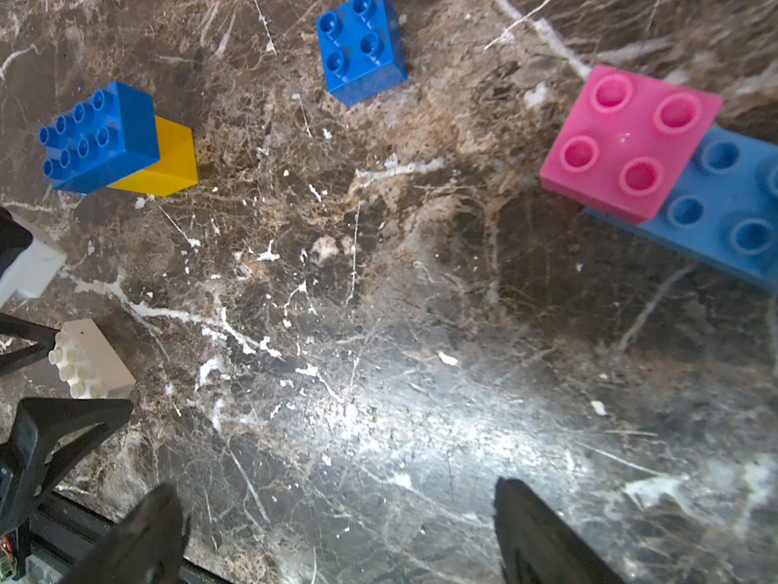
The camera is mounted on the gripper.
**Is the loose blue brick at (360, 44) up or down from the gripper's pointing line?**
Up

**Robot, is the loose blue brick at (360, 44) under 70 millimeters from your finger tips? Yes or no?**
No

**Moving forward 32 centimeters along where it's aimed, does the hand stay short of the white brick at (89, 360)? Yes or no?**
No

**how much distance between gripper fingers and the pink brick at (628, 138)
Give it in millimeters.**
Approximately 119 millimeters

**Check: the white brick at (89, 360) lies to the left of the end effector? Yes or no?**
Yes

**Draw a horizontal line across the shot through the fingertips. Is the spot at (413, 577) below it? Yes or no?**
Yes

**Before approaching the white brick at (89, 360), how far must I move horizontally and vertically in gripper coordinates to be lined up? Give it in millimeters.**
Left 173 millimeters, down 78 millimeters

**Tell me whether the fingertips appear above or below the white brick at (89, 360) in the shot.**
Below

